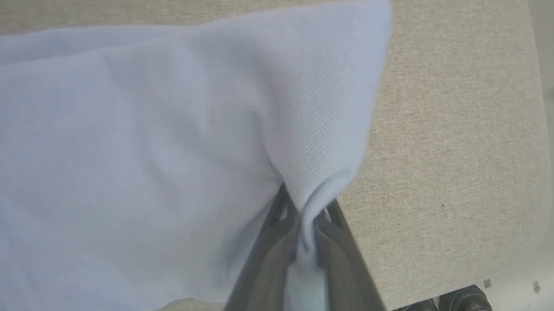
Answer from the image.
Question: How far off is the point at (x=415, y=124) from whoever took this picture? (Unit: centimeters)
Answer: 22.8

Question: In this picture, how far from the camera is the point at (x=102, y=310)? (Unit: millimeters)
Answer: 175

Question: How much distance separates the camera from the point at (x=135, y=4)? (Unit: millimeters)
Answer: 184

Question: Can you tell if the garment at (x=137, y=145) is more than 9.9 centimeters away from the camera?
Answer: Yes

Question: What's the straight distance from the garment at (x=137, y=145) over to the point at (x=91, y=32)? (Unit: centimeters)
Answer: 8.0

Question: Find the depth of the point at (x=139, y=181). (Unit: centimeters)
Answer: 16.1

